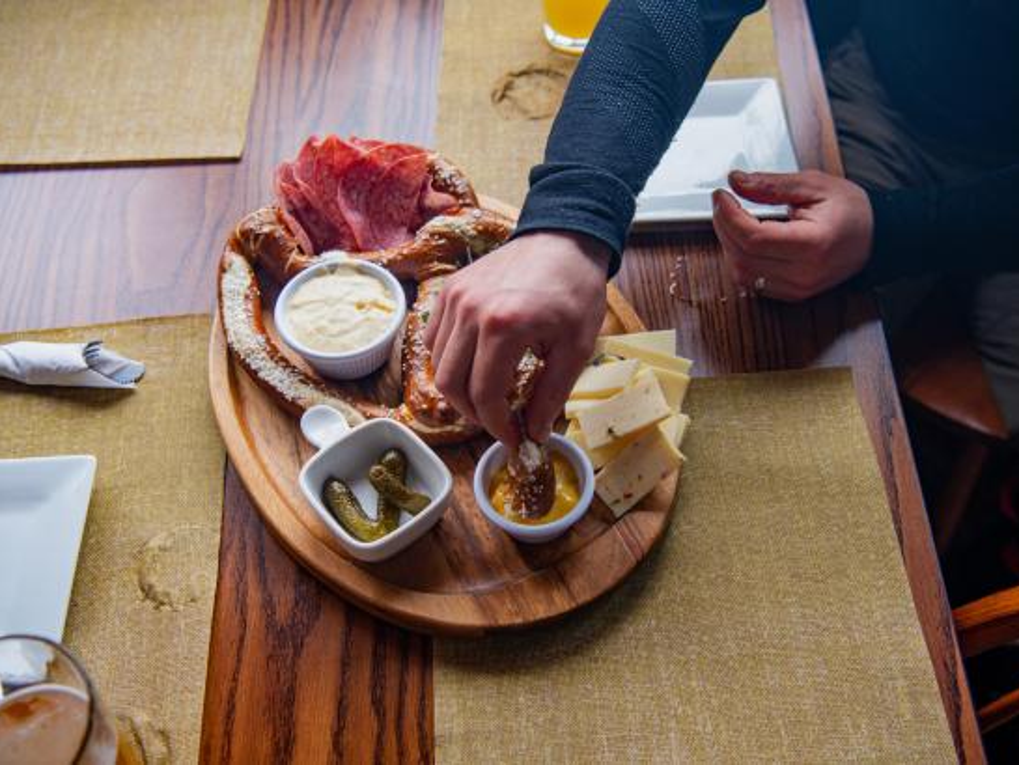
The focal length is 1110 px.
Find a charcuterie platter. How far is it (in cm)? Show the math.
Pixel: (407, 402)
Edges: (277, 174), (553, 618)
Size in the image = √((553 - 277)² + (618 - 174)²) = 523 px
Physical size ≈ 35.3 cm
Depth = focal length · physical size / size in the image = 1110 · 35.3 / 523 = 74.9 cm
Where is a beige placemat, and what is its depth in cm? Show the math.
Pixel: (726, 616)
Edges: (443, 762), (887, 515)
Size in the image = √((887 - 443)² + (762 - 515)²) = 508 px
Physical size ≈ 31.2 cm
Depth = focal length · physical size / size in the image = 1110 · 31.2 / 508 = 68.2 cm
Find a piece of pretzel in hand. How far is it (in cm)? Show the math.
Pixel: (529, 450)
Edges: (525, 351), (532, 517)
Size in the image = √((532 - 525)² + (517 - 351)²) = 166 px
Physical size ≈ 10.4 cm
Depth = focal length · physical size / size in the image = 1110 · 10.4 / 166 = 69.5 cm
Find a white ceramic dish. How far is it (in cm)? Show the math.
Pixel: (719, 152)
Edges: (641, 226), (779, 94)
Size in the image = √((779 - 641)² + (226 - 94)²) = 191 px
Physical size ≈ 15.1 cm
Depth = focal length · physical size / size in the image = 1110 · 15.1 / 191 = 87.8 cm
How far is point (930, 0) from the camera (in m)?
0.919
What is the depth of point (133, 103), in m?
0.904
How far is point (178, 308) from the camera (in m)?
0.805
